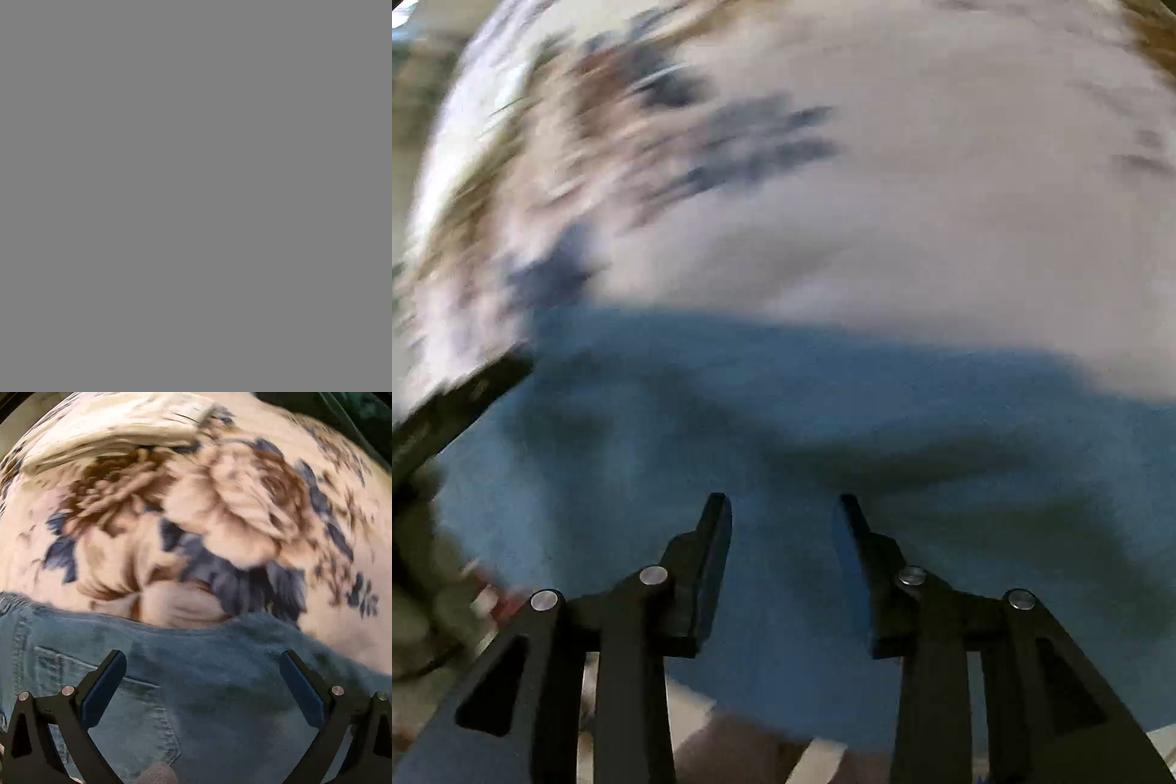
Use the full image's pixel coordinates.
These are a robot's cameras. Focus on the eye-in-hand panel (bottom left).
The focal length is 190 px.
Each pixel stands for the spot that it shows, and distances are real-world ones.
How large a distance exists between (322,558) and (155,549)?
0.571 feet

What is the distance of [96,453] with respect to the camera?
191mm

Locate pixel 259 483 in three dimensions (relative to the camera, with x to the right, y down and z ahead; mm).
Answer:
(71, -119, 176)

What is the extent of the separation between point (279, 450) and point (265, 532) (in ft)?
0.530

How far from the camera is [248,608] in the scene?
15.5 centimetres

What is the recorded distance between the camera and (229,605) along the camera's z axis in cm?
15.6

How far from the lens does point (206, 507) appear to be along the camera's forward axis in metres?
0.169

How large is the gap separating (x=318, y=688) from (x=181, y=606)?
0.391 ft

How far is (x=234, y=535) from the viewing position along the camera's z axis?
165 millimetres

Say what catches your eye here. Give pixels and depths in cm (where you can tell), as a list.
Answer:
- light-blue denim pants (189, 693)
- floral-printed cream bedspread (201, 512): 16.8 cm

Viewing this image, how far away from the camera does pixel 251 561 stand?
16.2cm

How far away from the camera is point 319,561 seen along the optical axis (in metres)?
0.164

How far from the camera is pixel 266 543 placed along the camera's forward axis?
0.165m

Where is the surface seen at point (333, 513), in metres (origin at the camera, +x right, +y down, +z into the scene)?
(0.180, -0.100, 0.177)

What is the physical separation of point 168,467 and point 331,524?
21.0cm
